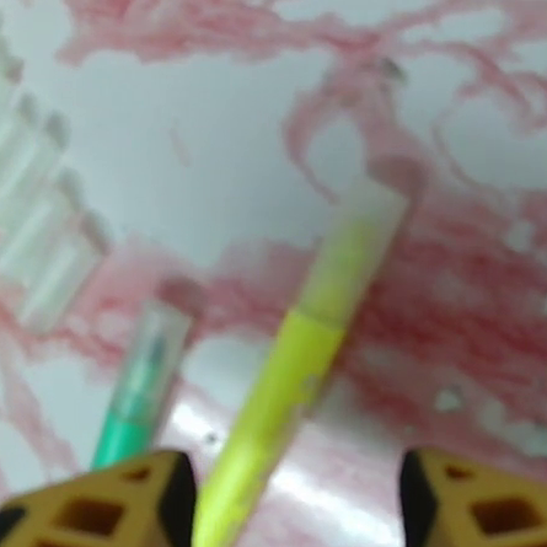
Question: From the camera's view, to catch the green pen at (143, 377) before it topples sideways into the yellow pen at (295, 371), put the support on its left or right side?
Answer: right

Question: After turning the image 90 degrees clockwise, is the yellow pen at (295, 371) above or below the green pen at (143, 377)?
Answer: below

